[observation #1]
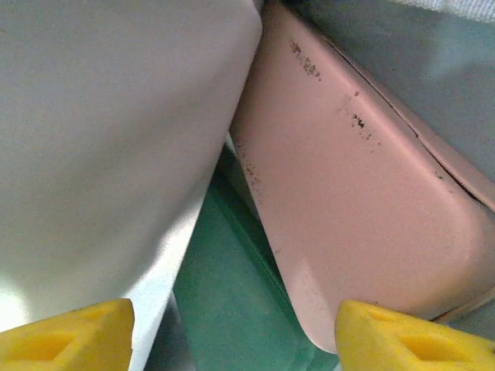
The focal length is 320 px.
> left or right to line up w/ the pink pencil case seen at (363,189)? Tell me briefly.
Right, as far as I can tell.
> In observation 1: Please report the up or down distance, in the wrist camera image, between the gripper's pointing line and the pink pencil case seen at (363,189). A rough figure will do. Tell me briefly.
A correction of 3 cm up.
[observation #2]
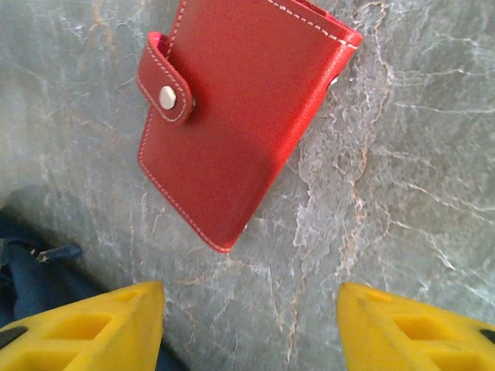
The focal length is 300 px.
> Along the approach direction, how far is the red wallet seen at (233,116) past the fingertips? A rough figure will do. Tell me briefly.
5 cm forward.
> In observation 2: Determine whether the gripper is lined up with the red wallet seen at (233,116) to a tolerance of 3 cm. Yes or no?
no
